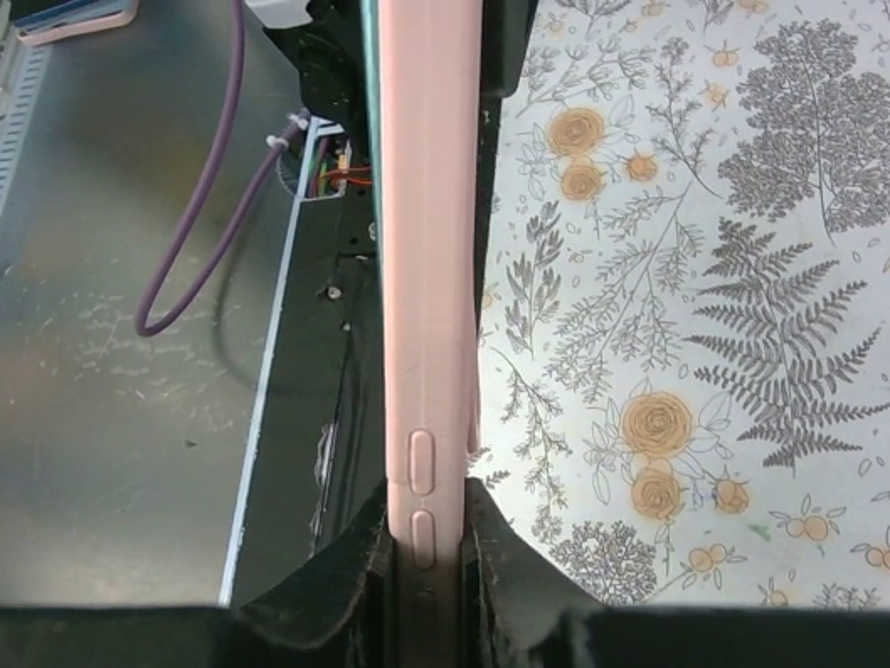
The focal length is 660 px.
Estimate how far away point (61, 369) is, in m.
0.551
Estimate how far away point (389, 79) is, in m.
0.078
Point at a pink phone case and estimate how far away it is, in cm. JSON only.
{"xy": [429, 41], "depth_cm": 7.6}
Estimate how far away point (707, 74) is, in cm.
43.5
